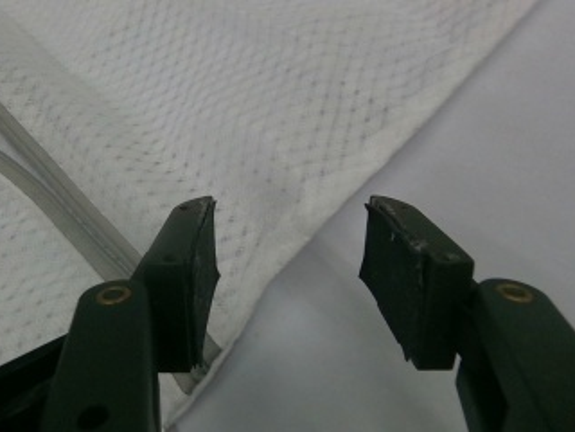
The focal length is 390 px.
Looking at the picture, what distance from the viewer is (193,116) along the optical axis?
0.16 meters

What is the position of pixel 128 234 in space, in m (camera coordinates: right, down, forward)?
(-0.056, 0.007, 0.136)

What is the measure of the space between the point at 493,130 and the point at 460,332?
0.10m

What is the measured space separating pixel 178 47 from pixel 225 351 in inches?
5.28

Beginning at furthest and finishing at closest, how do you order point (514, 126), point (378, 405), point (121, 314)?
1. point (514, 126)
2. point (378, 405)
3. point (121, 314)

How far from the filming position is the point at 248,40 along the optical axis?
0.562 feet

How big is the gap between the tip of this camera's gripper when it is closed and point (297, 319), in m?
0.03

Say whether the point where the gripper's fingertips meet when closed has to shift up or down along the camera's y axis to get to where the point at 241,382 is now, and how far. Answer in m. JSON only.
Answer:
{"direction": "down", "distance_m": 0.046}

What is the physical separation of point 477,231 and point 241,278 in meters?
0.08

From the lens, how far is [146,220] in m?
0.14

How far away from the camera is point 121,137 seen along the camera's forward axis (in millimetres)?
157

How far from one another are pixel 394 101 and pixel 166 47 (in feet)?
0.35

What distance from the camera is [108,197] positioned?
0.15 meters

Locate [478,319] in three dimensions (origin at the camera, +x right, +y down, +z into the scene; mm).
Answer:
(32, 18, 67)

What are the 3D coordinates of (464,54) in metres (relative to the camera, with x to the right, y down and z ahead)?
(0.070, -0.064, 0.159)

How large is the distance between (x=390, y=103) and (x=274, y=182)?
0.183 feet

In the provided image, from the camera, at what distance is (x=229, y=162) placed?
0.15 meters

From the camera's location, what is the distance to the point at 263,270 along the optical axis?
0.13 metres

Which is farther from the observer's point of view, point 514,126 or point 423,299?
point 514,126

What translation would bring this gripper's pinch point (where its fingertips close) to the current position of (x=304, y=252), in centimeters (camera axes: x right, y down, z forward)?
(0.2, 0.6, 2.2)

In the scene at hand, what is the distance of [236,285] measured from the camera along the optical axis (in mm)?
132

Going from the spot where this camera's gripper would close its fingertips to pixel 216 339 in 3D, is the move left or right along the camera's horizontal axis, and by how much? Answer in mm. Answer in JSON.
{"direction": "left", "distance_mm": 27}

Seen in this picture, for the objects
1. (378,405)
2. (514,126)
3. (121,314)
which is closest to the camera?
(121,314)

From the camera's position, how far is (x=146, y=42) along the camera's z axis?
179mm

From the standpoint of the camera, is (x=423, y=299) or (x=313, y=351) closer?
(x=423, y=299)

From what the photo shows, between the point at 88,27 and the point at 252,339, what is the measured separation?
17.1 centimetres
